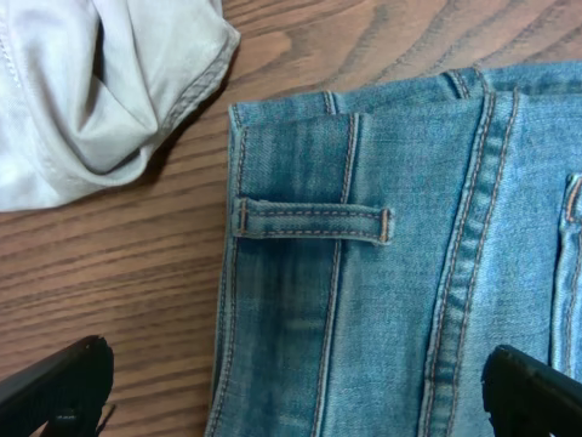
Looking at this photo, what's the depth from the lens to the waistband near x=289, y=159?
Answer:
about 128 millimetres
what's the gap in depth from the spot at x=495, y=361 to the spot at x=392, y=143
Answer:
about 36 millimetres
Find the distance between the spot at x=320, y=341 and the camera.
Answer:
about 127 millimetres
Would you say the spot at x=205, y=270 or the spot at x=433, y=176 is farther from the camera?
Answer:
the spot at x=205, y=270
